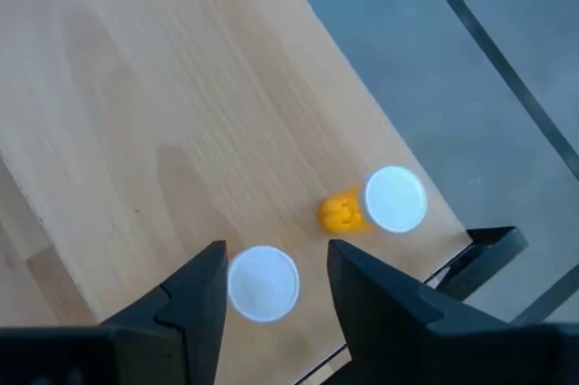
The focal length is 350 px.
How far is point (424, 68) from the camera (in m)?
1.414
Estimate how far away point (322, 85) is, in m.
0.210
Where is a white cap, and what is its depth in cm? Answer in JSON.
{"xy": [263, 280], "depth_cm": 12.3}
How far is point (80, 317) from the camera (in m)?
0.306
